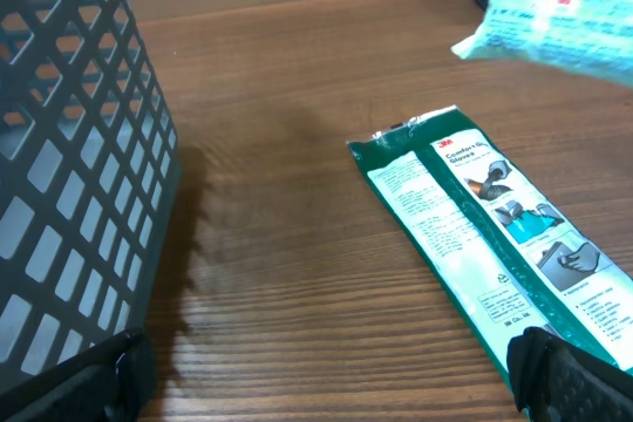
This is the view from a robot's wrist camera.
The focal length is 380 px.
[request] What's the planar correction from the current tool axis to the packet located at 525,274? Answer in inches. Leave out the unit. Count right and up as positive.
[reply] [+5.8, -4.0]
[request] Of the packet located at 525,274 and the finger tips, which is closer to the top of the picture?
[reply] the packet located at 525,274
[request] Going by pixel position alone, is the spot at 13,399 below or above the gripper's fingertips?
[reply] below
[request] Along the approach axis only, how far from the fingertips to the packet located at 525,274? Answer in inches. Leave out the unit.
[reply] 6.8
